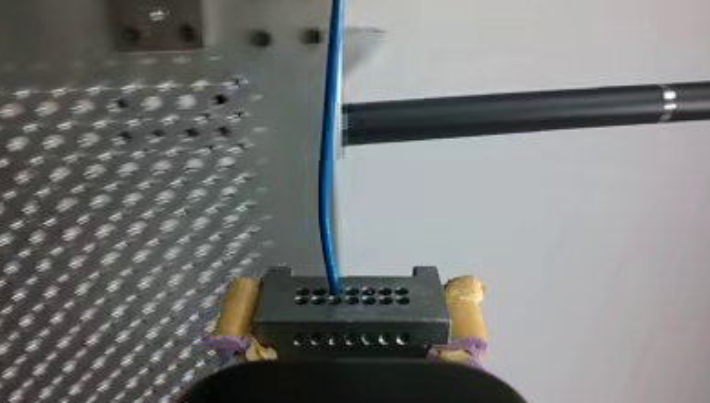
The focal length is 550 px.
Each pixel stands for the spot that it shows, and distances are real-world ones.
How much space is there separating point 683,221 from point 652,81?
12.3 cm

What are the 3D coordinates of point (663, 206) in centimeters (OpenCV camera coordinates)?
(25.2, 0.5, 45.5)

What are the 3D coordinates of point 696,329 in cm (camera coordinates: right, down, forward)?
(31.5, 11.8, 50.9)

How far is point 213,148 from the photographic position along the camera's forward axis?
0.351m

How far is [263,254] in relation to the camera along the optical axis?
381 millimetres

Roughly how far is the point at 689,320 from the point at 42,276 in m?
0.535

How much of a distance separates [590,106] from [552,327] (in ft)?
0.635

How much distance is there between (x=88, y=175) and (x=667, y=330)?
1.638 feet

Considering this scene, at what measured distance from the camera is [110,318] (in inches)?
14.90

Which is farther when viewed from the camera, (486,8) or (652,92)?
(652,92)

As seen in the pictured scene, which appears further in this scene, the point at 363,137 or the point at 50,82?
the point at 363,137

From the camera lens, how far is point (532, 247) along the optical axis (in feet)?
1.472

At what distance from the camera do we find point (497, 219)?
0.434 meters

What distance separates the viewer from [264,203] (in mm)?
369

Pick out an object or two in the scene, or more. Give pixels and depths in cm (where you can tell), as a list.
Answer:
- black connector (350, 318)
- black rod (523, 113): 40.7 cm

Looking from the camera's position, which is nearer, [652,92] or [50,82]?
[50,82]

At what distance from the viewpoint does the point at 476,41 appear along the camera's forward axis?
391 mm

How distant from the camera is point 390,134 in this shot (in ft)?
1.288
